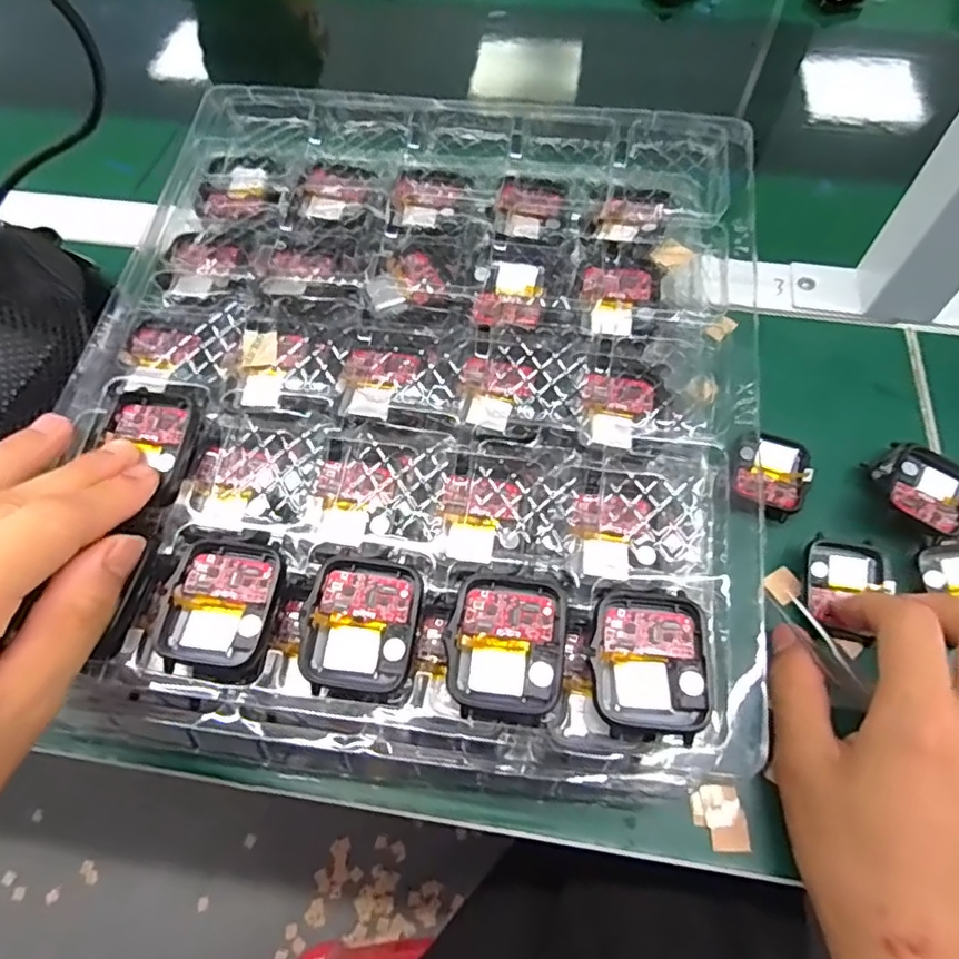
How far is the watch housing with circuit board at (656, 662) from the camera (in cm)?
20.8
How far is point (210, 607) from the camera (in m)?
0.218
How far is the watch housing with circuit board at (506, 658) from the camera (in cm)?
20.9
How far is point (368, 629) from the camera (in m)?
0.211
